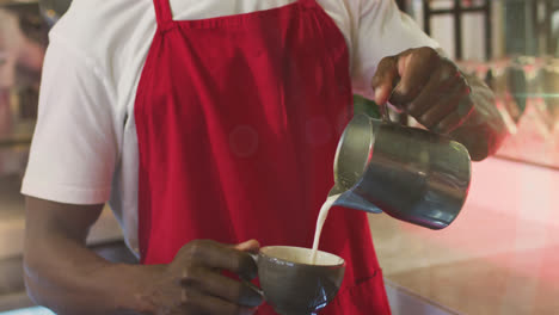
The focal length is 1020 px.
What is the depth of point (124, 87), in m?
1.054
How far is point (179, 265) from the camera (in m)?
0.973
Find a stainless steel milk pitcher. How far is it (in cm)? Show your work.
Position in the image: (401, 172)
Edges: (336, 153), (467, 191)
Apparent size = √((467 - 336)² + (191 - 153)²) = 136 px
Real size ≈ 12.5 cm
Depth = focal length × real size / apparent size = 1020 × 12.5 / 136 = 93.8 cm
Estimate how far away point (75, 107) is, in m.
1.044
